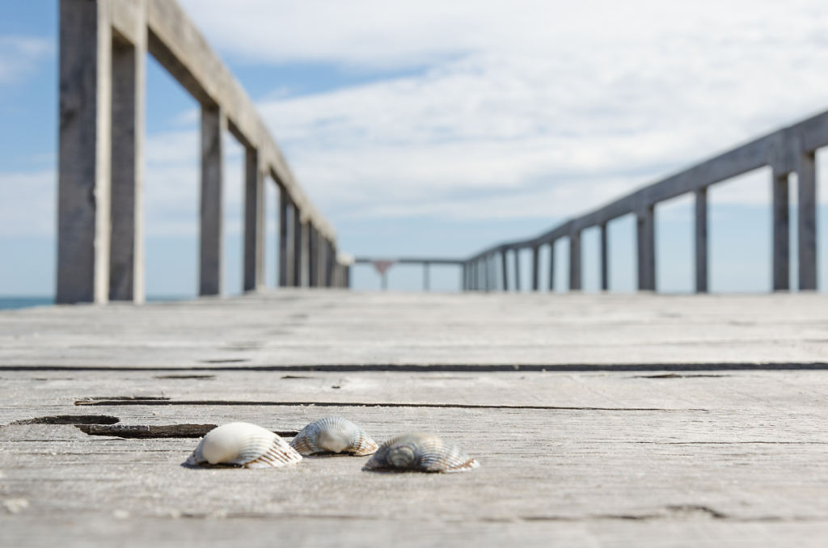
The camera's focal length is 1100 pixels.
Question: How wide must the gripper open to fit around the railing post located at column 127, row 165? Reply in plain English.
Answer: Approximately 0.09 metres.

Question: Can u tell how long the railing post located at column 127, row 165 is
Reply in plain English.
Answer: Probably 0.90 metres.

